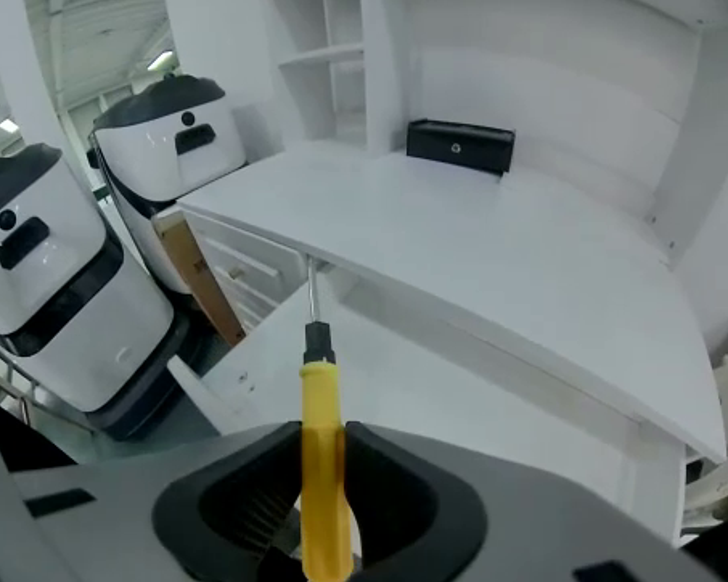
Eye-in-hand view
The screwdriver @ (322, 457) sits 4 inches from the camera.
Of the spot at pixel (429, 338) and the drawer @ (453, 385), the one nearer the lens is the drawer @ (453, 385).
The z-distance from the camera to the spot at pixel (473, 401) is 11 inches.
Of the spot at pixel (535, 389) and the spot at pixel (487, 327), the one in front from the camera's view is the spot at pixel (487, 327).
Measured from the camera, the spot at pixel (325, 494) is 3 inches away.
From where the picture was taken, the spot at pixel (478, 430) is about 10 inches away.
The actual distance between the screwdriver @ (322, 457) and the drawer @ (453, 385) is close to 9 inches.
